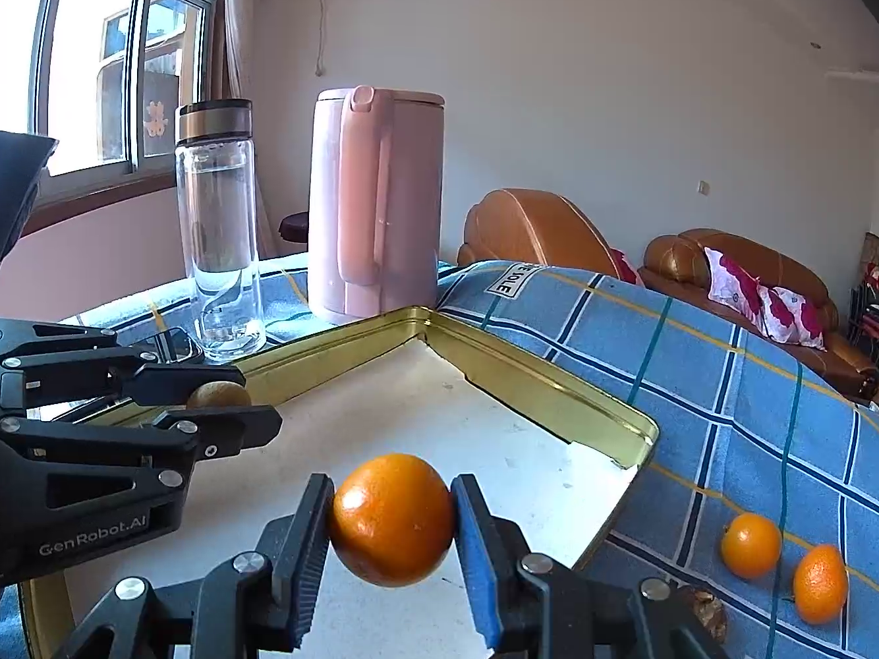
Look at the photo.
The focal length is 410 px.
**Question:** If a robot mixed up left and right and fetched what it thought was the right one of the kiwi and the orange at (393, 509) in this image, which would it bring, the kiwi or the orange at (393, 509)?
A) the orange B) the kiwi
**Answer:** B

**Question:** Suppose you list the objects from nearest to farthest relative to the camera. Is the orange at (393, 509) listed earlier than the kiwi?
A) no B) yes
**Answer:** B

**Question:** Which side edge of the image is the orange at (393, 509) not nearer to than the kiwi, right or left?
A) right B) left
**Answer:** B

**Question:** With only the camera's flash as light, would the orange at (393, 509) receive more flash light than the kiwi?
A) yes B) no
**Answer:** A

